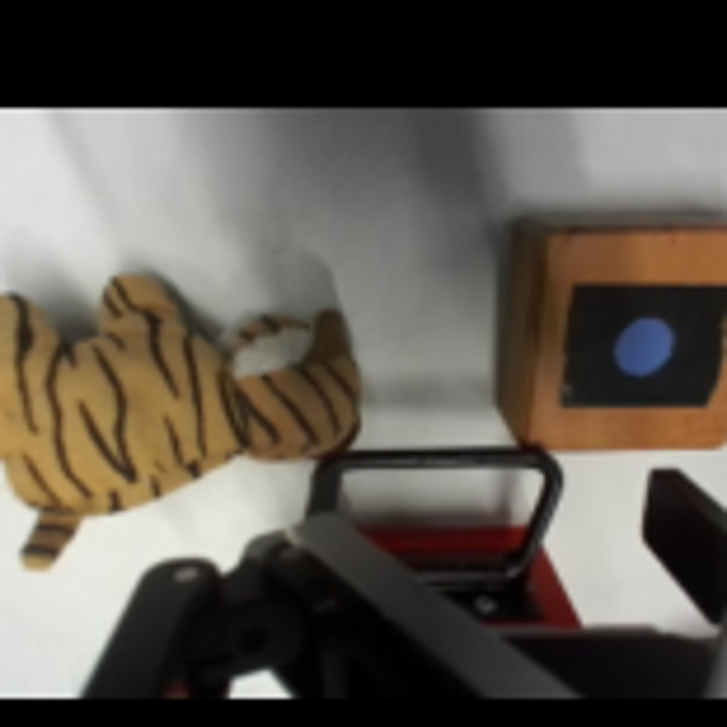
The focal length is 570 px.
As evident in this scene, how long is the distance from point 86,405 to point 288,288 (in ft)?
0.298

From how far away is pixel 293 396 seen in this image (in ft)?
0.705

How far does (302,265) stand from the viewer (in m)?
0.239

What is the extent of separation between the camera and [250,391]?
0.214 m

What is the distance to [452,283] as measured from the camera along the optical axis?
24.2 centimetres

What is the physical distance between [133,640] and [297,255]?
0.581 feet

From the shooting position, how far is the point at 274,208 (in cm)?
23.2

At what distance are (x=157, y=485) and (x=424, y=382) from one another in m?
0.119

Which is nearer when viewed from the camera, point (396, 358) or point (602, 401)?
point (602, 401)

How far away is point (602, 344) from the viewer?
20.7 centimetres

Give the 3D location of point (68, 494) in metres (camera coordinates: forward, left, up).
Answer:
(0.198, 0.103, -0.046)

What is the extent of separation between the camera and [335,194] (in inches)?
9.09

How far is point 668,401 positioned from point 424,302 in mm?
104

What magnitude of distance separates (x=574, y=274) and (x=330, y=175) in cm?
10.1

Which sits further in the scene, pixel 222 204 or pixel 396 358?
pixel 396 358

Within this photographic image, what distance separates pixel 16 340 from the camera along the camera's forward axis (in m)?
0.192

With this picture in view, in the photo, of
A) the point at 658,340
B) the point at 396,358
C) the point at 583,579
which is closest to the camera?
the point at 658,340

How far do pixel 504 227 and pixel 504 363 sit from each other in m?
0.056

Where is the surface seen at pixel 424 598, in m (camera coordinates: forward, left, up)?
(0.085, -0.009, -0.036)

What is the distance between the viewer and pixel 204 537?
278 mm

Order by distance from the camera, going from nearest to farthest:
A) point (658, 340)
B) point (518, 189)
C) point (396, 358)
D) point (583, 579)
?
1. point (658, 340)
2. point (518, 189)
3. point (396, 358)
4. point (583, 579)

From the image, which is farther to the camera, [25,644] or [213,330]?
[25,644]

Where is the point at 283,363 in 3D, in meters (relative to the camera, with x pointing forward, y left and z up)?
(0.246, 0.034, 0.000)
